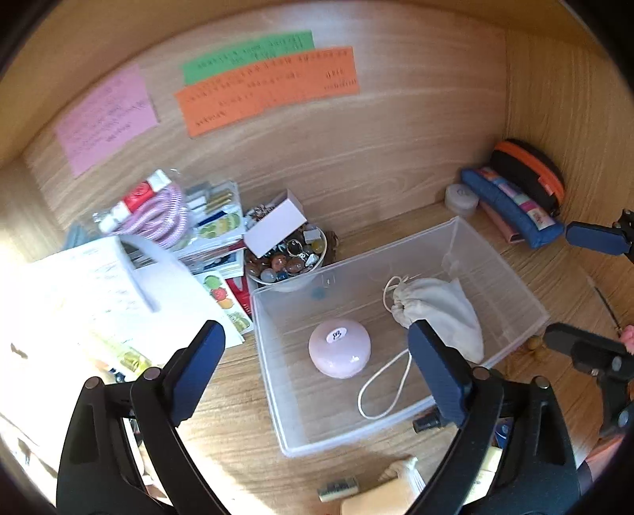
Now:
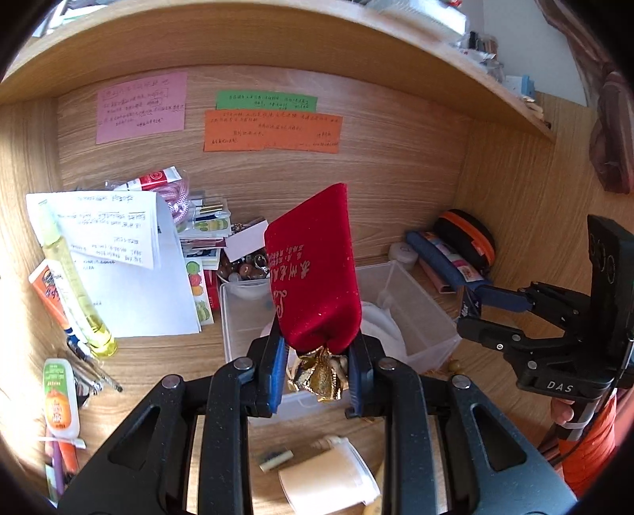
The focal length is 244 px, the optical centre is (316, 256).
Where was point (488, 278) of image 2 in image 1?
[559, 220]
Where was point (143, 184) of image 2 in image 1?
[129, 205]
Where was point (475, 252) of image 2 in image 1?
[543, 191]
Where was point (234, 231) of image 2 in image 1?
[255, 219]
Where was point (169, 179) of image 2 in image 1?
[156, 188]
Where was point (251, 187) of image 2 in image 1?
[263, 160]
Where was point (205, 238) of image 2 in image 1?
[214, 247]
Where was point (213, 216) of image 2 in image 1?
[221, 213]
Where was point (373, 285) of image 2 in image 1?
[435, 245]
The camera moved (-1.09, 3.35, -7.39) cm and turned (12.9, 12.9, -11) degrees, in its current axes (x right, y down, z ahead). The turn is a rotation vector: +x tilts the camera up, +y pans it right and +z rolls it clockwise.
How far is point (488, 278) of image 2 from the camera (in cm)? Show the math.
In image 1: (559, 220)
Lens distortion: too large to triangulate
Depth ≈ 42.4 cm
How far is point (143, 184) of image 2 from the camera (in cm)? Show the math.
In image 1: (129, 205)
Lens distortion: too large to triangulate
Depth ≈ 22.5 cm
